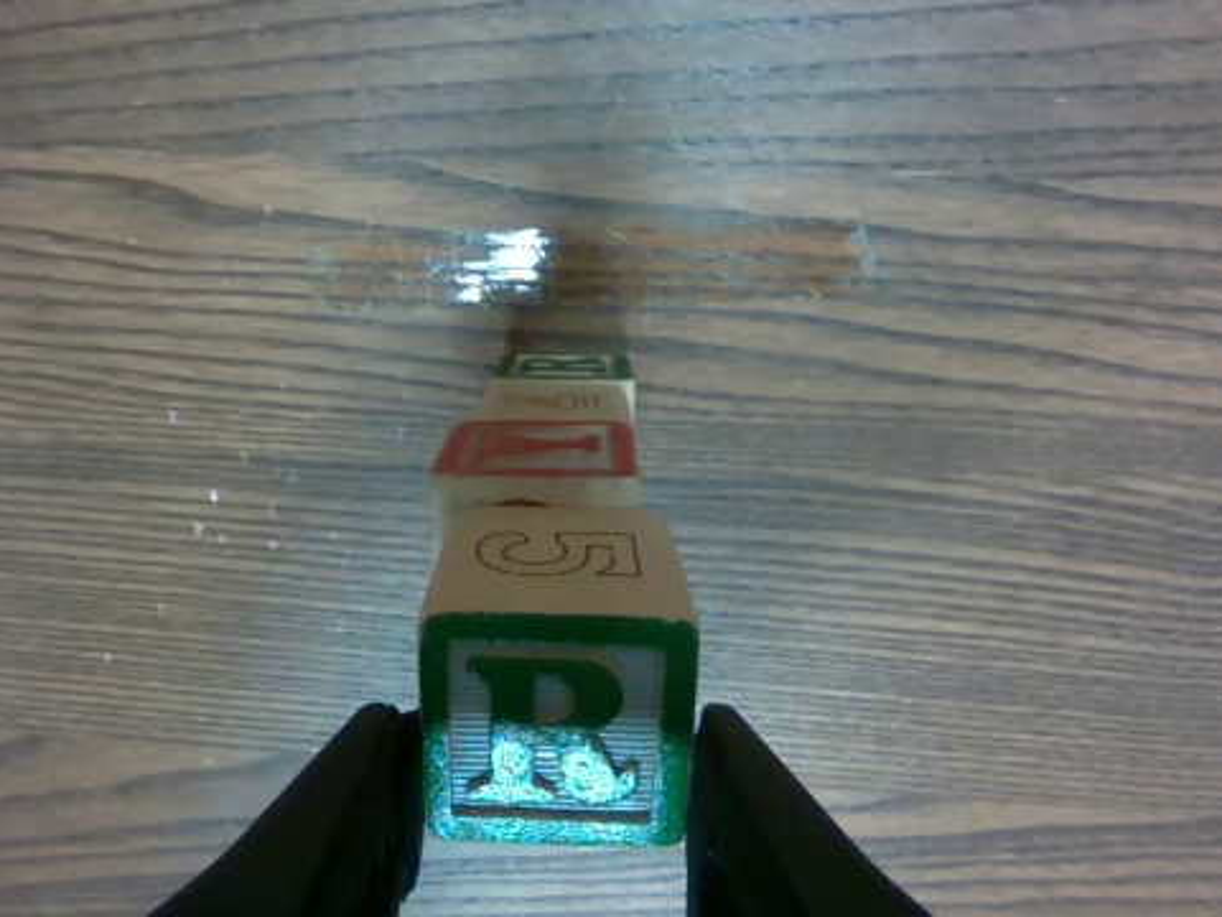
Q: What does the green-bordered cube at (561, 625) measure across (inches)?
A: Close to 1.2 inches.
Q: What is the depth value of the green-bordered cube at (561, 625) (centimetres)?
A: 8.8 centimetres.
